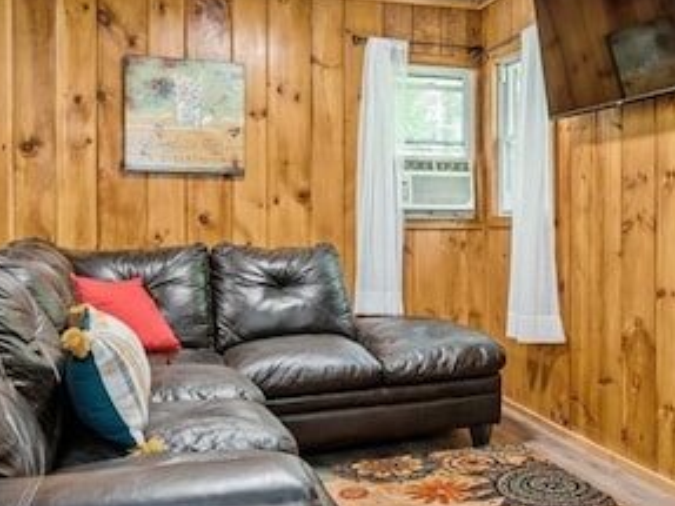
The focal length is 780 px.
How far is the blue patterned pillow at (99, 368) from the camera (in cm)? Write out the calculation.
Endpoints: (102, 311), (110, 443)
Real size ≈ 32.1 cm
Apparent size = sqrt((110 - 102)^2 + (443 - 311)^2) = 132 px
Depth = focal length * real size / apparent size = 780 * 32.1 / 132 = 189.7 cm
